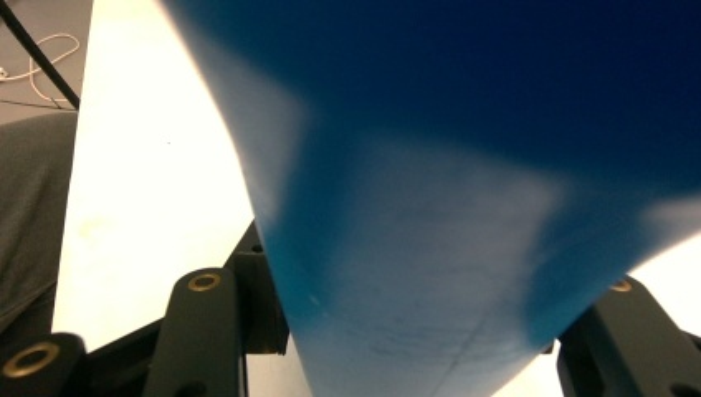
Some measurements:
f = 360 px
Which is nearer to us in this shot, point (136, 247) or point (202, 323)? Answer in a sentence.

Between point (136, 247) and point (202, 323), the one more in the foreground is point (202, 323).

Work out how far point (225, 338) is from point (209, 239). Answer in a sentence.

The direct distance between point (225, 338) and point (209, 239) works out to 13.0 cm.

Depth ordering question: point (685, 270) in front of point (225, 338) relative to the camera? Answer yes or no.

no

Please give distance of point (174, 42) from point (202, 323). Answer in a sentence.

The segment joining point (174, 42) and point (202, 323) has a length of 28.7 cm.

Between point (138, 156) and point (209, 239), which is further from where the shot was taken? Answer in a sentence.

Between point (209, 239) and point (138, 156), the greater distance from the camera belongs to point (138, 156).

